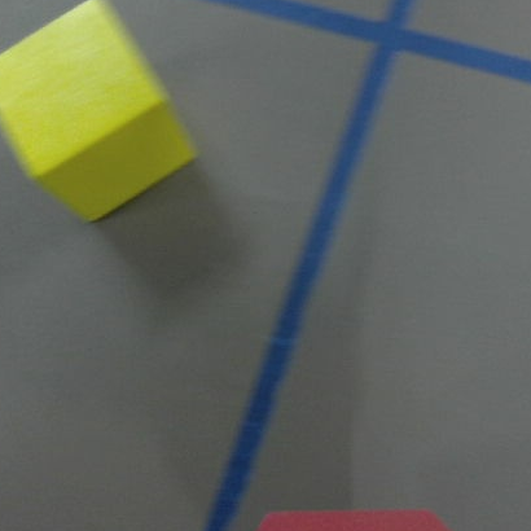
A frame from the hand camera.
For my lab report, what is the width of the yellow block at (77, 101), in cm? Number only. 5.5
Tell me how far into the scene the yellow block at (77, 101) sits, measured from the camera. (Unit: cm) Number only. 21.0
